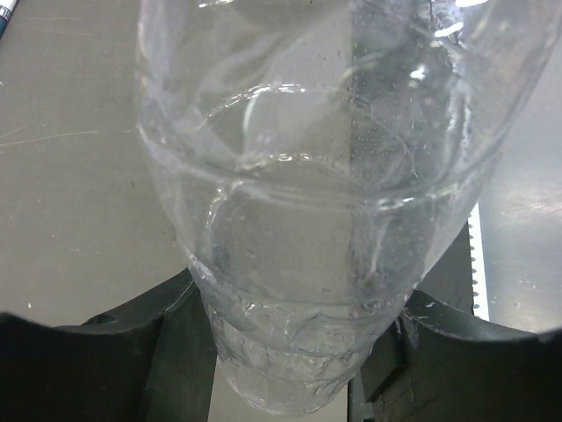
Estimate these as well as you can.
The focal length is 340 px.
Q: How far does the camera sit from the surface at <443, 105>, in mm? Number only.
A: 363
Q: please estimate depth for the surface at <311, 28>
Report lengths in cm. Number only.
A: 35.4
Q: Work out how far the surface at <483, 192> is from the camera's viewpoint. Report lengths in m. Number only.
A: 0.349
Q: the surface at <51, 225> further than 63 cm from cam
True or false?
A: false
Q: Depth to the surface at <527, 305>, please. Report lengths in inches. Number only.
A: 12.6
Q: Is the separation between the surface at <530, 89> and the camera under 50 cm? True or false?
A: true
